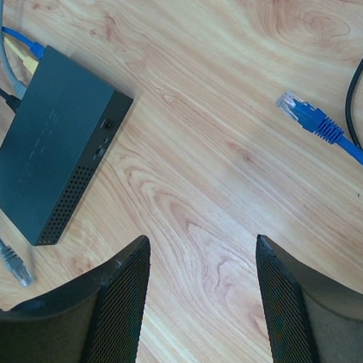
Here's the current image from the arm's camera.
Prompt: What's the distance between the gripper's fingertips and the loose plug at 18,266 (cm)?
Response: 25.8 cm

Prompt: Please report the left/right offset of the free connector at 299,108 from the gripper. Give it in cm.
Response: 5.8 cm to the right

